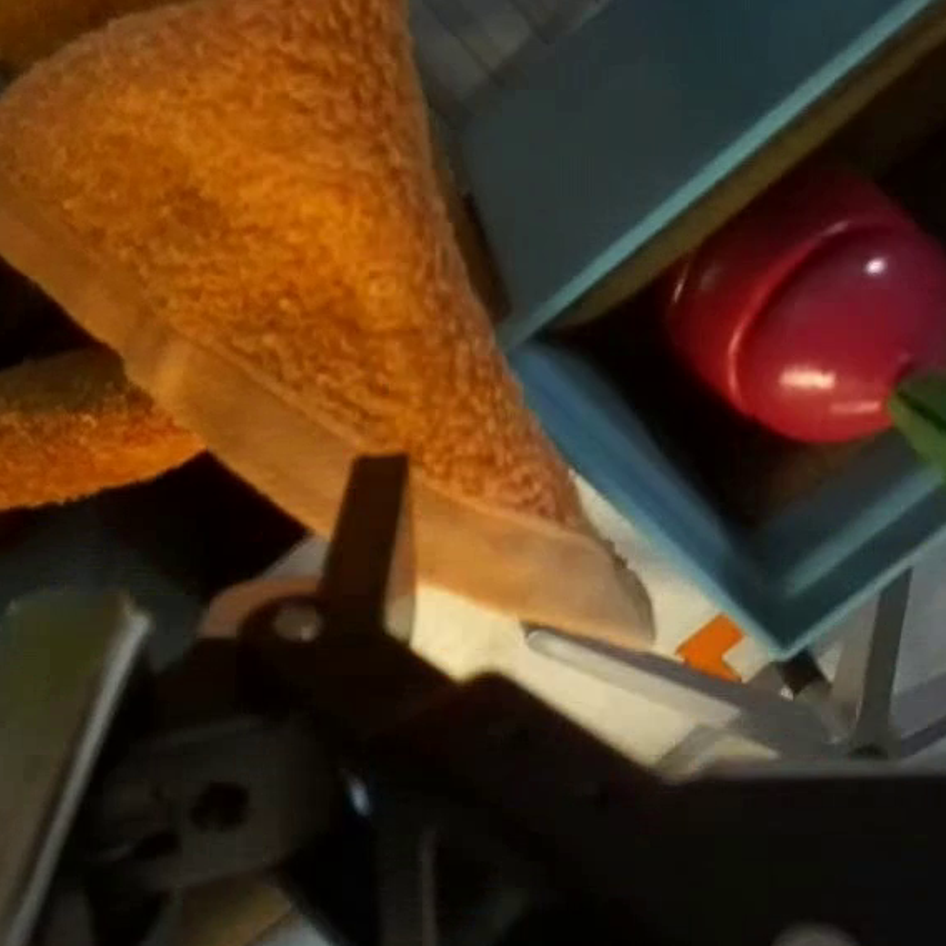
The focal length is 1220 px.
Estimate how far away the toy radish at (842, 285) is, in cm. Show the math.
Actual size ≈ 4.7 cm
Edges: (725, 403), (911, 217)
Apparent size = √((911 - 725)² + (403 - 217)²) = 263 px
Depth = focal length × actual size / apparent size = 1220 × 4.7 / 263 = 21.8 cm
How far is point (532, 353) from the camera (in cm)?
19.9
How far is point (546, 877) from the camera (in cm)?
7.9
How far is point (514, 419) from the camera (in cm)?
18.4
